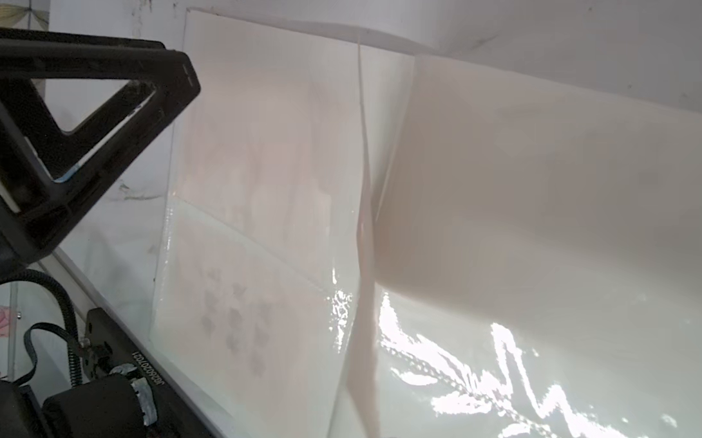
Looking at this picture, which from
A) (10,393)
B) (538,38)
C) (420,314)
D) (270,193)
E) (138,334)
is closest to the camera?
(538,38)

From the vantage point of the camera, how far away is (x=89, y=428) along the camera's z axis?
0.32m

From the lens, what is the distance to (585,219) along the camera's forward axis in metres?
0.15

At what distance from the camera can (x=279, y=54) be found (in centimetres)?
24.7

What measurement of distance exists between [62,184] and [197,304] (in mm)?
183

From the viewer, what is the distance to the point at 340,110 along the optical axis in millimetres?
221

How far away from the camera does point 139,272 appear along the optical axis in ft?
1.22

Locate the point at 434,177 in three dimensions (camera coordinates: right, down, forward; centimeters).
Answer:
(3.7, -1.7, 19.0)

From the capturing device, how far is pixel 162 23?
0.33 metres

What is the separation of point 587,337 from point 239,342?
8.30 inches

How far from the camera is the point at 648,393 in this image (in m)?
0.14

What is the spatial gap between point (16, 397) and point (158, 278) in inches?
4.33

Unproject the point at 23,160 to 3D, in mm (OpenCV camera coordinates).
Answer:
(-96, -16, 133)

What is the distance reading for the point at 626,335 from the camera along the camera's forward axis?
14.8cm

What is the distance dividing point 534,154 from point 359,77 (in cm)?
9.3

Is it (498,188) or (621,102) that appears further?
(498,188)

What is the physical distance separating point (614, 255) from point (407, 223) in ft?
0.28

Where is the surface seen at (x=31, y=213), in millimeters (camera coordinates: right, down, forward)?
(-95, -1, 135)

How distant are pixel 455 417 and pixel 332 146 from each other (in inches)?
5.35

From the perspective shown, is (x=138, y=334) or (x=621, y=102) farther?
(x=138, y=334)

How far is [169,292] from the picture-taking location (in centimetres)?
33.8

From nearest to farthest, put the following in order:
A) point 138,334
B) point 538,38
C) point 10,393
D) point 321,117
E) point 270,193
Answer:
point 538,38 < point 321,117 < point 270,193 < point 10,393 < point 138,334

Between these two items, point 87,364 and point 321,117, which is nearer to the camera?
point 321,117
